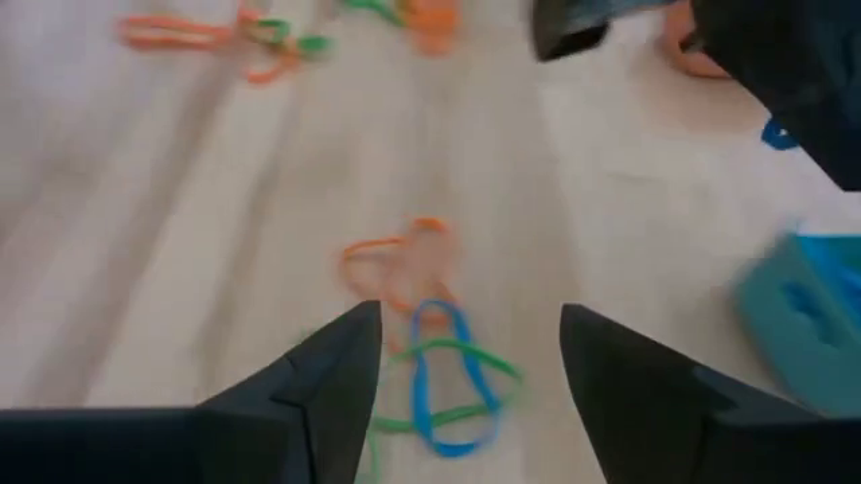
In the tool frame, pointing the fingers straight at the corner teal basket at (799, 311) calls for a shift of 17.4 centimetres to the right and 5.3 centimetres down.
